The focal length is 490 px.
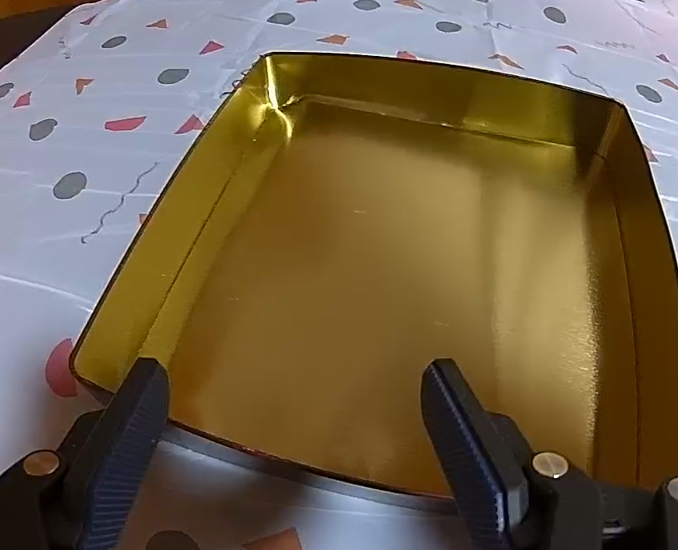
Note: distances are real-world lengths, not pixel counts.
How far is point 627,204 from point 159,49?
0.464 metres

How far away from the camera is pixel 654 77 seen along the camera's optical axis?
1.438ft

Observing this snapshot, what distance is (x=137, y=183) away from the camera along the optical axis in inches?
13.36

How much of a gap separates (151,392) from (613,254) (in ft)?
0.963

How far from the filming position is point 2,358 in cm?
25.1

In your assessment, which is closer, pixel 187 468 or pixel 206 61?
pixel 187 468

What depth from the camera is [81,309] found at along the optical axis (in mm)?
274

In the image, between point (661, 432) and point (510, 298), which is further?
point (510, 298)

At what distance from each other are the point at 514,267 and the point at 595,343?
2.72 inches

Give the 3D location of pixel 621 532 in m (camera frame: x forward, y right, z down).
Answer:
(0.068, 0.051, 0.047)

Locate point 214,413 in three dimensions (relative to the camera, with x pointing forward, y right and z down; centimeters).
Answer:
(23.9, -6.2, 7.2)

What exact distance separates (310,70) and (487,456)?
0.332 metres

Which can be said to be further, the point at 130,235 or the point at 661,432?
the point at 130,235

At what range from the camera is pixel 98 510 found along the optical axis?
0.070 m

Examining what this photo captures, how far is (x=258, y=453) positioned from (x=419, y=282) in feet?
0.480

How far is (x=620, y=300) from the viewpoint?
269 mm

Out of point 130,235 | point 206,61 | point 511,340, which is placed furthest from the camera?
point 206,61

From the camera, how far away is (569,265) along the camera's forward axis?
0.287 metres

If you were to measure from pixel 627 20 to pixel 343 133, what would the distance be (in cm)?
50.2

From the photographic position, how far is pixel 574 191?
324 mm

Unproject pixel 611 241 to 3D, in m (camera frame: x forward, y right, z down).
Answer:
(0.296, 0.185, -0.019)

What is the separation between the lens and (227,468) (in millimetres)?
220

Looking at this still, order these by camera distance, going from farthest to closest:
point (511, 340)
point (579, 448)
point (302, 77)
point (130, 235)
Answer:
point (302, 77) → point (130, 235) → point (511, 340) → point (579, 448)
